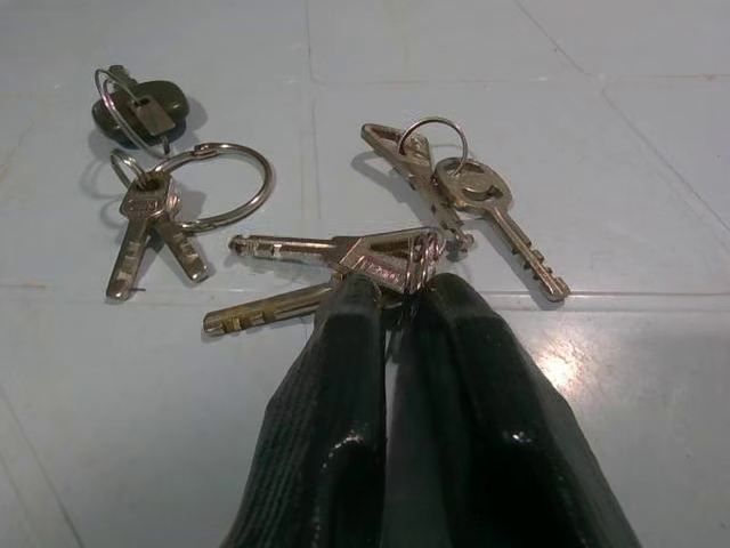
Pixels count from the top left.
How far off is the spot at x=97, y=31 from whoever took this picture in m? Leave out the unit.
0.215
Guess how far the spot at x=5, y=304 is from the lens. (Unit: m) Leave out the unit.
0.110
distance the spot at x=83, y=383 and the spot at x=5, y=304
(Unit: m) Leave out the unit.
0.034
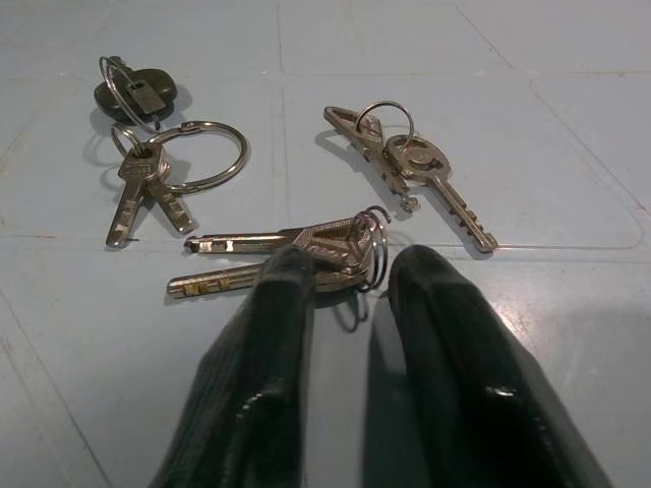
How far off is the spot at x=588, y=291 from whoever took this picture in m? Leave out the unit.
0.109
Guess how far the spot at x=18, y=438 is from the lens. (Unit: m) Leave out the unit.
0.084
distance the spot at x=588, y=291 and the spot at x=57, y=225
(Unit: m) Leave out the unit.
0.157
